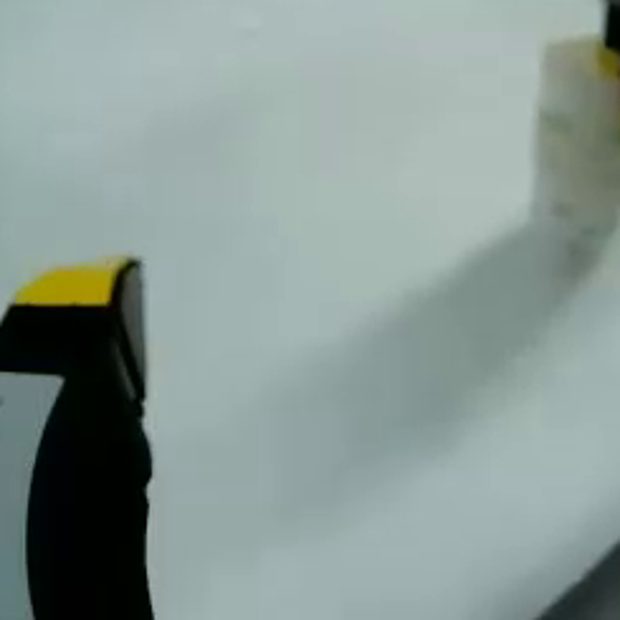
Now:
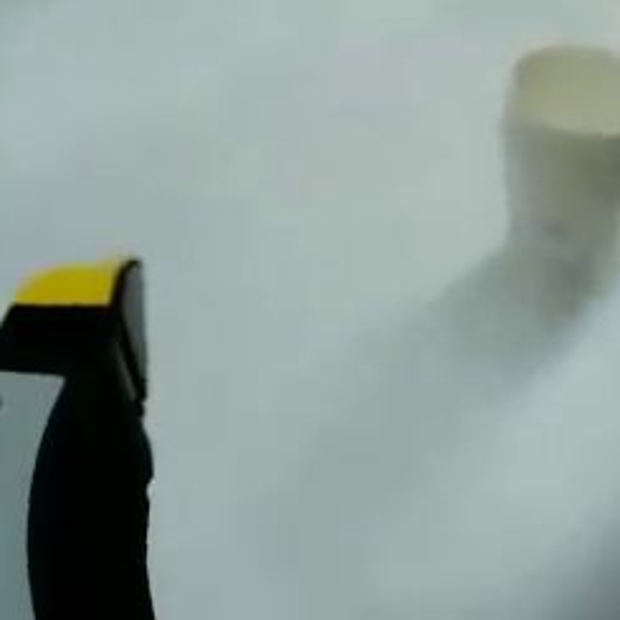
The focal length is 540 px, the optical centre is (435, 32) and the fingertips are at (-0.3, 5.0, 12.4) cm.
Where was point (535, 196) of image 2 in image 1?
[548, 178]
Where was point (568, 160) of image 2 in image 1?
[582, 145]
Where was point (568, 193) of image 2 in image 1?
[579, 177]
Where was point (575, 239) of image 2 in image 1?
[583, 221]
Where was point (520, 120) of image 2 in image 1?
[542, 104]
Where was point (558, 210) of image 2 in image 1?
[569, 192]
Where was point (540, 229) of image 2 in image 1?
[552, 209]
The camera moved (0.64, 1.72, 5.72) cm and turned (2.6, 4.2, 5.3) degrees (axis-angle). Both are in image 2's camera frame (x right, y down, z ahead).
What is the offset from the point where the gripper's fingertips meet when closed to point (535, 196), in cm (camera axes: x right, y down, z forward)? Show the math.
In image 1: (548, 178)
Lens distortion: too large to triangulate
Estimated depth ≈ 21.7 cm
Right of the camera ≈ 4.2 cm
Down from the camera ≈ 6.9 cm
From the fingertips = (right, down, depth) − fingertips = (4.2, 6.9, 21.7) − (-0.3, 5.0, 12.4) = (4.5, 1.9, 9.3) cm
If I closed now, would that point be between the fingertips? no
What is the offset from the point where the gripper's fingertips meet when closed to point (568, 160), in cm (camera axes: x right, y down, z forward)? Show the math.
In image 1: (582, 145)
Lens distortion: too large to triangulate
Estimated depth ≈ 20.0 cm
Right of the camera ≈ 5.1 cm
Down from the camera ≈ 5.0 cm
From the fingertips = (right, down, depth) − fingertips = (5.1, 5.0, 20.0) − (-0.3, 5.0, 12.4) = (5.4, 0.0, 7.6) cm
If I closed now, would that point be between the fingertips? no
